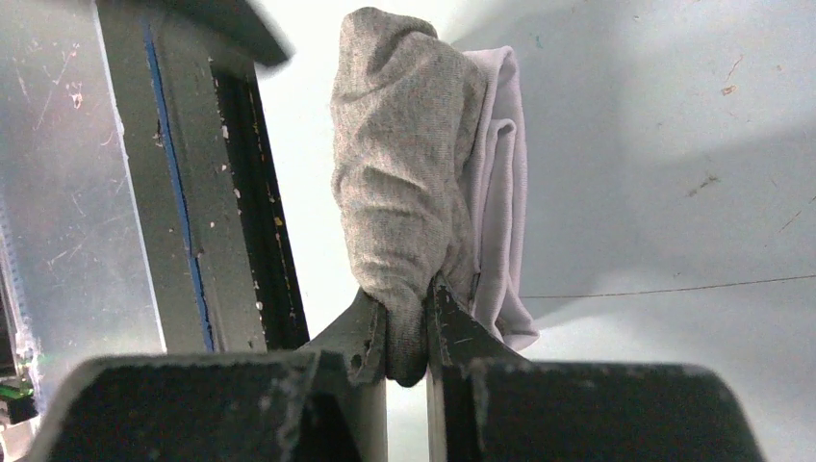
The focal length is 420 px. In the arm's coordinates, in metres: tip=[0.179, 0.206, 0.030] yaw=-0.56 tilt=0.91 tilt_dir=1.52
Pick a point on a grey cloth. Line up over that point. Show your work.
Grey cloth: pixel (409, 84)
Where the gripper would land: (443, 267)
Offset right in the picture ≈ 0.016 m, ignoring height (the point only appears left of the landing spot because of the viewpoint)
Offset up in the picture ≈ 0.061 m
Picture right, in the arm's axes = (cos(yaw), sin(yaw)) = (cos(-0.56), sin(-0.56)) = (0.847, -0.531)
Picture up, in the arm's axes = (-sin(yaw), cos(yaw)) = (0.531, 0.847)
Move = offset right · picture right + offset up · picture up = 0.016 · (0.847, -0.531) + 0.061 · (0.531, 0.847) = (0.046, 0.043) m
Target = tip + move = (0.179, 0.206) + (0.046, 0.043) = (0.225, 0.249) m
Distance to move = √(0.046² + 0.043²) = 0.063 m
Lined up before moving (within 0.02 m)? 0.063 ≥ 0.02, so no
